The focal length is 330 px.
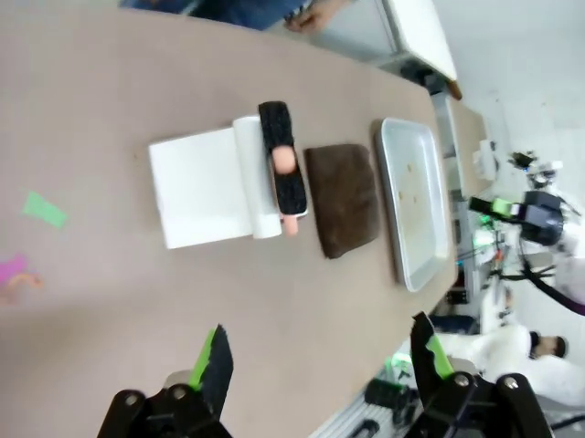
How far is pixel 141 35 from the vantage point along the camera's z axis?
0.941ft

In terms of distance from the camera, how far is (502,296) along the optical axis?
2159 mm

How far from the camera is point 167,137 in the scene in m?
0.310

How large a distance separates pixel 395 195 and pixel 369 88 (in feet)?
0.736

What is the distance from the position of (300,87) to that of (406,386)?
2.551 ft

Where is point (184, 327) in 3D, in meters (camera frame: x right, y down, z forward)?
(-0.109, 0.104, 0.310)

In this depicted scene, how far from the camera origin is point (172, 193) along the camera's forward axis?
0.975 feet

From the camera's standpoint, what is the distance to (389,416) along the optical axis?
87.8cm

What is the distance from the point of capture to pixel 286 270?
41.9 centimetres

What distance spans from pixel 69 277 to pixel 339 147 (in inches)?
16.20

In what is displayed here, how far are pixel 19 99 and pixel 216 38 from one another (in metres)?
0.243

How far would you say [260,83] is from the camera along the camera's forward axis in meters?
0.407

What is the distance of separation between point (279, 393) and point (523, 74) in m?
3.563

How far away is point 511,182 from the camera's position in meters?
2.837

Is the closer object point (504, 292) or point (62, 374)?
point (62, 374)

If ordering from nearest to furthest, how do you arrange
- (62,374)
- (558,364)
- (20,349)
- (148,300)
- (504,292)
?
(20,349) < (62,374) < (148,300) < (558,364) < (504,292)

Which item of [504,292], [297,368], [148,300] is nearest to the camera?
[148,300]

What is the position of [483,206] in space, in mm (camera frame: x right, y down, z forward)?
(298, -27, 462)

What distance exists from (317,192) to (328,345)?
8.94 inches

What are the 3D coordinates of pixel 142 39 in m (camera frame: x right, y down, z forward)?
(-0.159, -0.195, 0.287)

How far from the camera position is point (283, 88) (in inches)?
17.29

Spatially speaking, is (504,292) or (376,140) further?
(504,292)

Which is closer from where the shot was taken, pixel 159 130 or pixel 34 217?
pixel 34 217
